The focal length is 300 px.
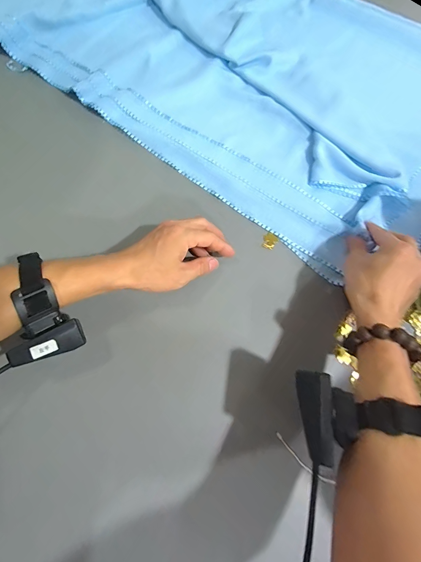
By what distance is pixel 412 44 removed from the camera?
0.57m

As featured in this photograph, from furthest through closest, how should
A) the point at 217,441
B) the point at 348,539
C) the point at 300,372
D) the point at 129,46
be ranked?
the point at 129,46, the point at 217,441, the point at 300,372, the point at 348,539

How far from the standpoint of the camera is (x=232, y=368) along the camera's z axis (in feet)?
1.29

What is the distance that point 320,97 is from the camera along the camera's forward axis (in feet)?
1.55

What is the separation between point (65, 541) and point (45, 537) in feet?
0.07

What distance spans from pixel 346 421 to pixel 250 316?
14.6 cm

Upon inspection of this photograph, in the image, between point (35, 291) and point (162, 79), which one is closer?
point (35, 291)

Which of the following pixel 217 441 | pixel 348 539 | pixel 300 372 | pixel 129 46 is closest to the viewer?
pixel 348 539

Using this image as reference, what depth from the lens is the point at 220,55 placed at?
18.56 inches

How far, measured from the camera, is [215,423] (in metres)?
0.38

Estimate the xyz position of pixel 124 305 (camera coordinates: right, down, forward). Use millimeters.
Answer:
(-110, 23, 372)

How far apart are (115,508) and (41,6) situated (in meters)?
0.77

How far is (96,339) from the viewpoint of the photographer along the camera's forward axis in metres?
0.36

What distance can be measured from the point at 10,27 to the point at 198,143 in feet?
1.26

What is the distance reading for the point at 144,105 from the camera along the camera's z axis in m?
0.43

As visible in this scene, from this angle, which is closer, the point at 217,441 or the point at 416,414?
the point at 416,414

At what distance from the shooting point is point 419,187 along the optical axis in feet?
1.57

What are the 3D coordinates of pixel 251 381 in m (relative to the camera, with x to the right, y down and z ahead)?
(0.043, 0.108, 0.393)

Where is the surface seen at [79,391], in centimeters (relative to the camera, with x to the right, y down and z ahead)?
(-15.5, 11.9, 36.1)

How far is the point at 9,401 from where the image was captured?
0.34m

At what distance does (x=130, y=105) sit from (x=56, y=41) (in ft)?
0.65

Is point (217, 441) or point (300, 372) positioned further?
point (217, 441)

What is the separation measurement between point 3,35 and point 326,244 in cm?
61.5
